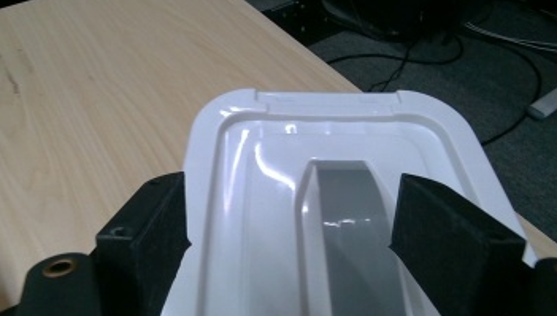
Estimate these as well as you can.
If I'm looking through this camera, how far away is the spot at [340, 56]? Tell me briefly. I'd say 1.61 m.
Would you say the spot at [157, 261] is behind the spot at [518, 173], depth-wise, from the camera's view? nope
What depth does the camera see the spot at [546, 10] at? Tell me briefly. 2.02 m or so.
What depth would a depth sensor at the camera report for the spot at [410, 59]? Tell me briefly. 1.67 m, roughly.
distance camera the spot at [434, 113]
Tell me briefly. That's 0.23 m.
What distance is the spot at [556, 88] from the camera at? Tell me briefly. 1.62 m, roughly.
